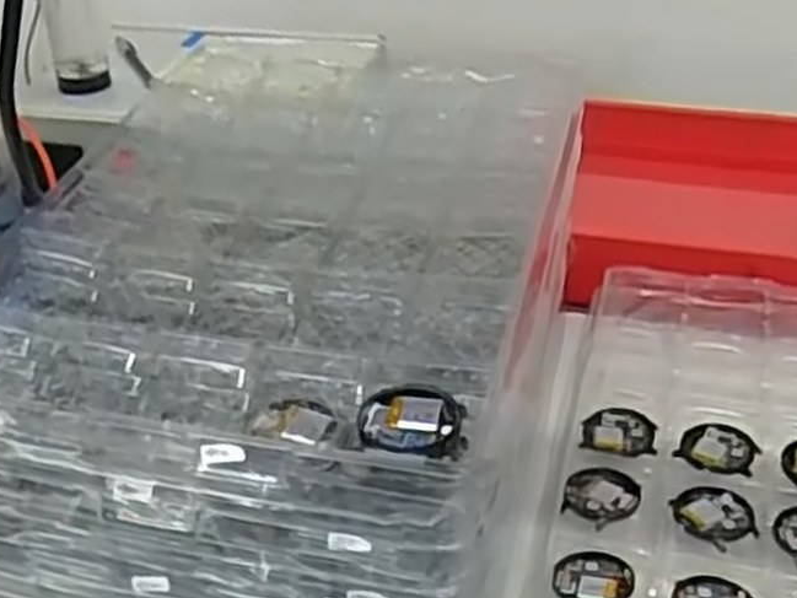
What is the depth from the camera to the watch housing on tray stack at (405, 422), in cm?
43.3
